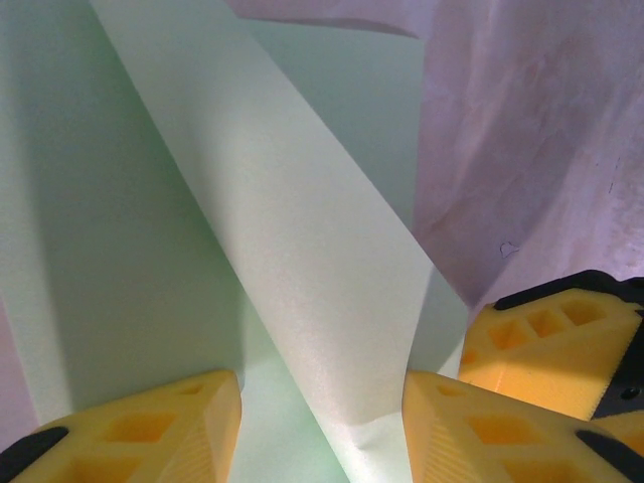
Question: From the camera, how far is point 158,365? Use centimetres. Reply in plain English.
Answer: Relative to the camera, point 158,365 sits at a depth of 8.1 cm.

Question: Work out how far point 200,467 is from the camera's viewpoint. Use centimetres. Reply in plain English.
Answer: Along the camera's viewing axis, point 200,467 is 7.1 cm out.

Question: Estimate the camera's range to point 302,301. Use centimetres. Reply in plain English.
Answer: The distance between the lens and point 302,301 is 7.7 cm.

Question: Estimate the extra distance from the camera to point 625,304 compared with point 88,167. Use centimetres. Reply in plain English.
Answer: Along the optical axis, point 625,304 is offset behind point 88,167 by 5.6 cm.

